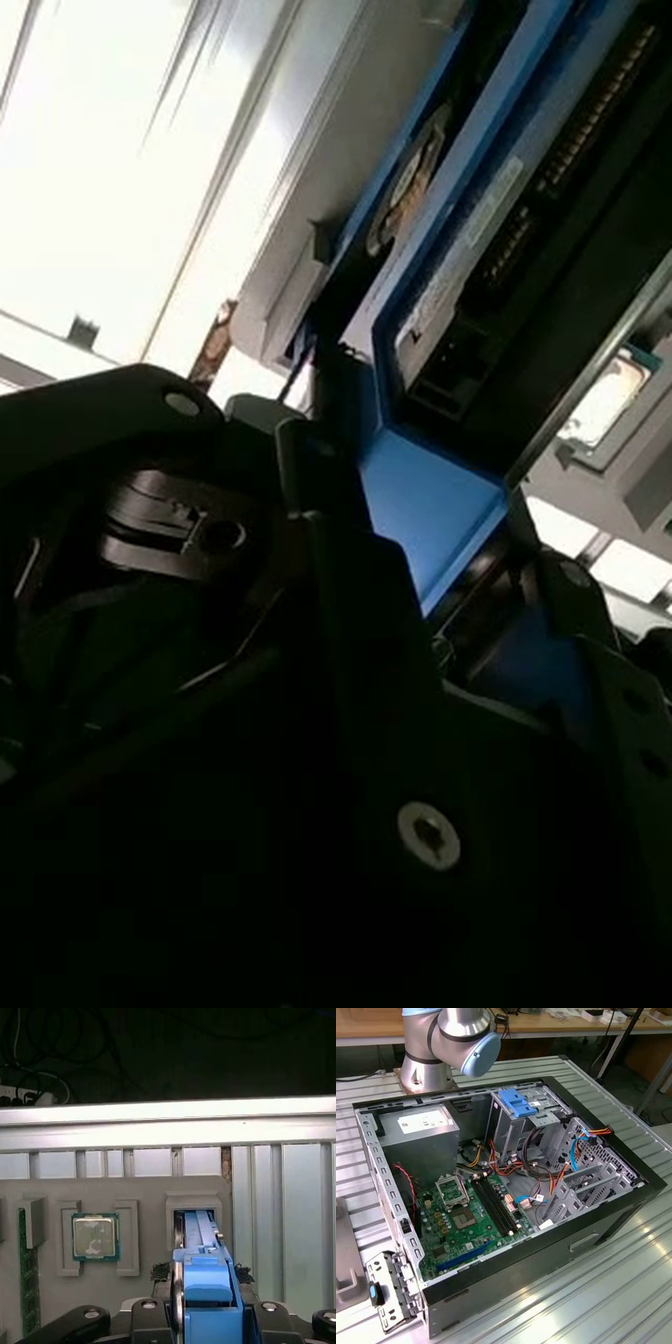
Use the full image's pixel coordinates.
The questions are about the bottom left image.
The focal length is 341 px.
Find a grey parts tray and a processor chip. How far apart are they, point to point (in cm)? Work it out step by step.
Grey parts tray: at (146, 1191), depth ≈ 27.0 cm
Processor chip: at (96, 1237), depth ≈ 26.1 cm
Difference in the image plane ≈ 5.1 cm
Depth difference = 27.0 − 26.1 = 0.9 cm
Straight-line distance = √(difference in the image plane² + depth difference²) = √(5.1² + 0.9²) = 5.2 cm
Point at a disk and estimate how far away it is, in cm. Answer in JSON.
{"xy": [204, 1281], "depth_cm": 12.0}
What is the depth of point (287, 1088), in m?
1.08
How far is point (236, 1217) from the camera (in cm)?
27.6
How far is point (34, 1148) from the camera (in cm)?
28.2
